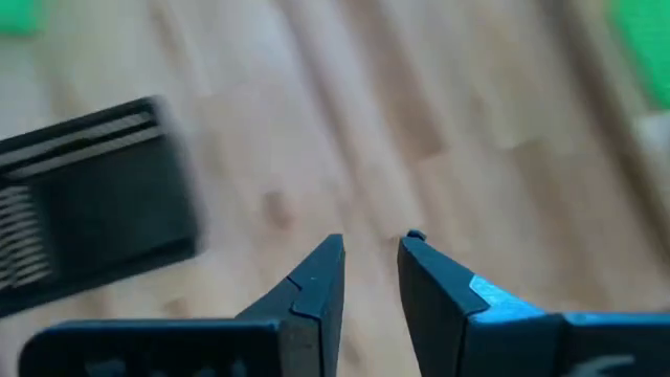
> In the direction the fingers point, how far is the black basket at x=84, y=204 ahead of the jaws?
The along-axis distance from the fingertips to the black basket at x=84, y=204 works out to 6.2 inches.
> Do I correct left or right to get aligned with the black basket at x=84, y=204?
To line up with the black basket at x=84, y=204, the gripper must shift left.
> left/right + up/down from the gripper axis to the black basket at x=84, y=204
To center the black basket at x=84, y=204 on the tool axis, the gripper moves 8.7 inches left and 2.1 inches down.
